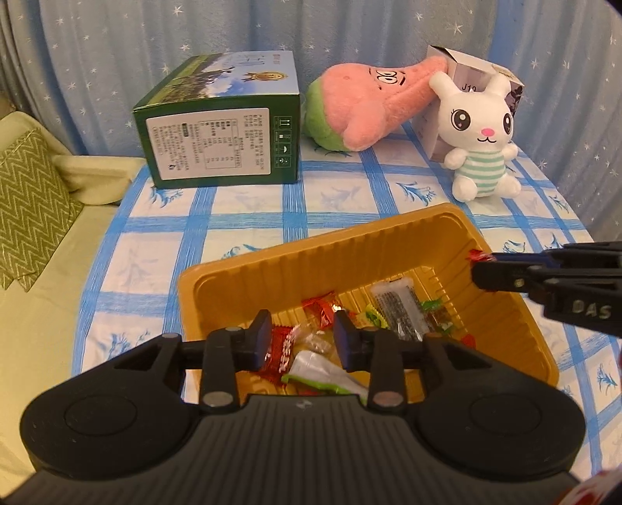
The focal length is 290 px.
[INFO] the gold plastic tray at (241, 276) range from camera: 22 cm
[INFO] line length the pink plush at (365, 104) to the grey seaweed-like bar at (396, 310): 28 cm
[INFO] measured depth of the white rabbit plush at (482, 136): 31 cm
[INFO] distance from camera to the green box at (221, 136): 32 cm
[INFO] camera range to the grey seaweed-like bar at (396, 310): 24 cm
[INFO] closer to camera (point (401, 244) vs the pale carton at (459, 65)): point (401, 244)
